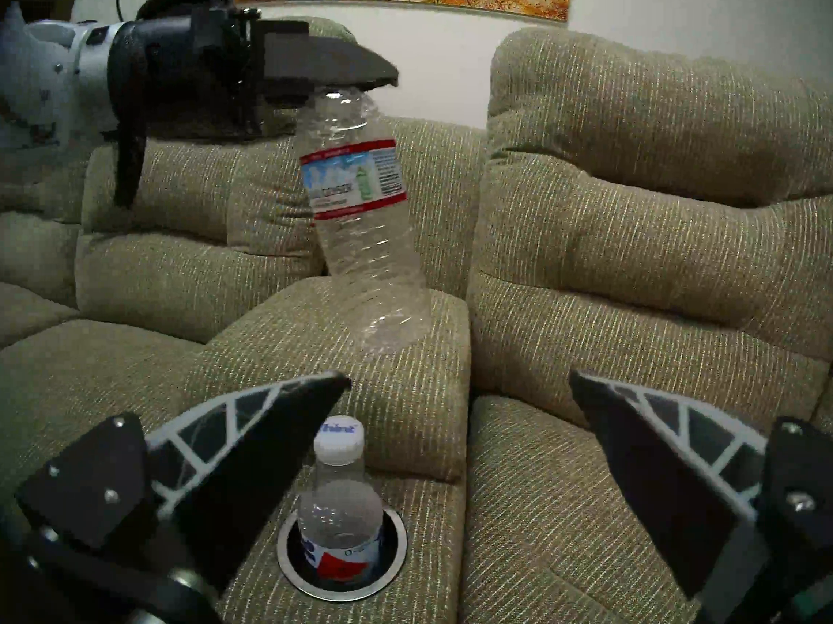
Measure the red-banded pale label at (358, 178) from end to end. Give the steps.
Actual span ≈ 5.9 cm
Edges: (306, 189), (400, 170)
Apparent span = √((400 - 306)² + (189 - 170)²) = 96 px
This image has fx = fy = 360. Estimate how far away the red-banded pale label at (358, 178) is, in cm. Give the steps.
Depth = focal length × actual span / apparent span = 360 × 5.9 / 96 = 22.1 cm
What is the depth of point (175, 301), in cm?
61.6
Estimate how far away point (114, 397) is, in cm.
43.0
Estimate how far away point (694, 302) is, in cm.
51.1
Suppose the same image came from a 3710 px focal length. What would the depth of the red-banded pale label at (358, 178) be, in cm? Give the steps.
Depth = focal length × actual span / apparent span = 3710 × 5.9 / 96 = 228.0 cm
